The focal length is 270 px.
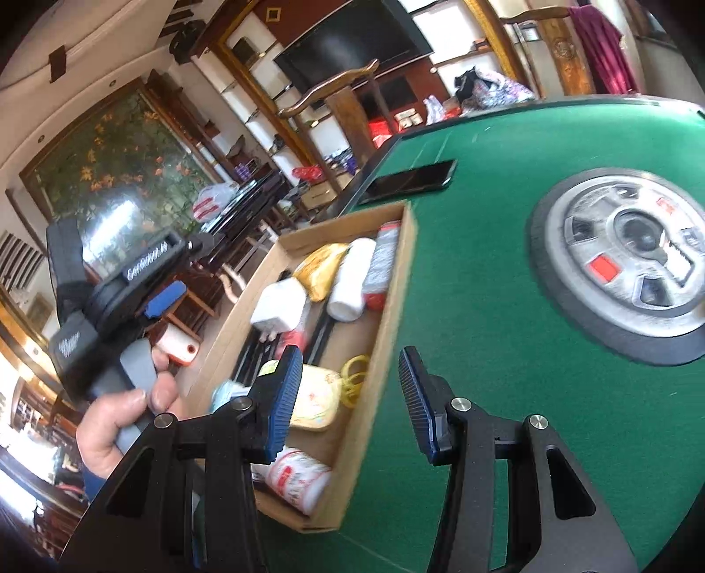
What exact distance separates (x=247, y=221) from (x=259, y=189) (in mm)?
222

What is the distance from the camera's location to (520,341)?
0.147 m

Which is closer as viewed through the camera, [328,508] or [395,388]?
[328,508]

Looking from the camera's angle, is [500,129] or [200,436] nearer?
[200,436]

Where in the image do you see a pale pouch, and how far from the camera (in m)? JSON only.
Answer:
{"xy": [314, 396], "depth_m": 0.181}

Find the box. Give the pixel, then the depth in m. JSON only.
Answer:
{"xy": [396, 282], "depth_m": 0.219}

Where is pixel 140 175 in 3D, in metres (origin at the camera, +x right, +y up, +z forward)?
(-2.256, 1.220, 2.130)

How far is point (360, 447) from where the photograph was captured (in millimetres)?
155

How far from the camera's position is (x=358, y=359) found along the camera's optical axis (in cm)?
20.6

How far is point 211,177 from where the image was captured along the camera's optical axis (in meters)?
2.723

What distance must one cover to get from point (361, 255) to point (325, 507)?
20.5 cm

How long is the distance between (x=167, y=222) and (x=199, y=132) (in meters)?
1.189

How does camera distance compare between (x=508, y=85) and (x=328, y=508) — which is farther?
(x=508, y=85)

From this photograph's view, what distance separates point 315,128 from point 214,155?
1.307m

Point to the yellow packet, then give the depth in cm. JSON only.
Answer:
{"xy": [321, 269], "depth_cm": 26.8}

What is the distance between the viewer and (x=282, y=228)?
2.807 meters

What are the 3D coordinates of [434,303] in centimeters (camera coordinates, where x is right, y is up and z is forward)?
(6.9, -1.2, 21.2)

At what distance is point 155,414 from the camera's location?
0.129m

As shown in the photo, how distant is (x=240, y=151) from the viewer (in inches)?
113.30

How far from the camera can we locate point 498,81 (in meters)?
1.078
